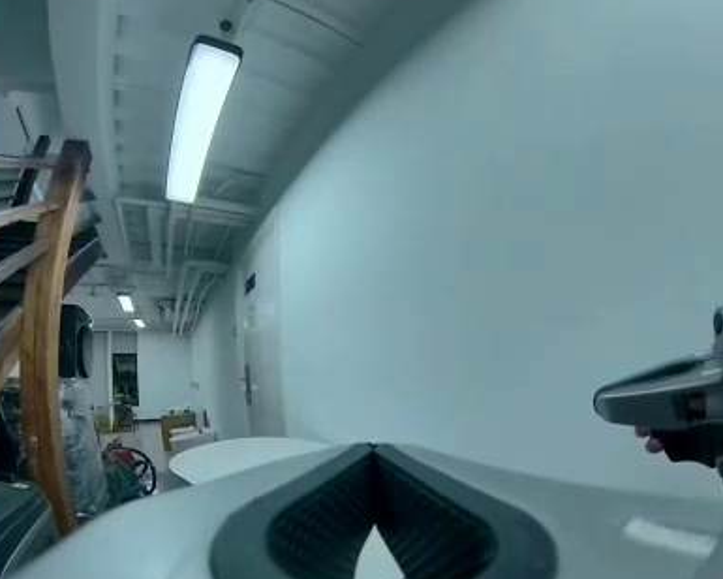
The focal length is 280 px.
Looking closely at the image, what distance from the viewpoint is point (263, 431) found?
1769 mm

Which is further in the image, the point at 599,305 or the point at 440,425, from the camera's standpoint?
the point at 440,425

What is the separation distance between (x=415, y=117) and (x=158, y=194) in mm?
2109

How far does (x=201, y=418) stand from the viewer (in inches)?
152.19

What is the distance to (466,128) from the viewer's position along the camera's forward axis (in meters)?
0.673

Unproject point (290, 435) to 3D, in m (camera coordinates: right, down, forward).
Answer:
(-0.391, 0.785, 1.407)

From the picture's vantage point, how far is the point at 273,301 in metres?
1.653

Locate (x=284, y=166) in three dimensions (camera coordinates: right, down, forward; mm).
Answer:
(-481, -770, 1681)

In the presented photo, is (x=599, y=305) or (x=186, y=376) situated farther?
(x=186, y=376)

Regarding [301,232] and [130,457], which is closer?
[301,232]

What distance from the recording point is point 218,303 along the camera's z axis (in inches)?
120.63

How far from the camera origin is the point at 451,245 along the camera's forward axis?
703 mm

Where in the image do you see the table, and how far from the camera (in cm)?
(243, 461), 91.5 cm

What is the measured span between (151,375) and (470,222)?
187.59 inches

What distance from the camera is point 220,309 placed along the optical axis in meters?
2.965

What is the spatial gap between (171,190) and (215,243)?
117.9 centimetres

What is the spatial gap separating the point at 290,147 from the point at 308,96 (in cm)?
33.4

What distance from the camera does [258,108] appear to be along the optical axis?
1432 millimetres
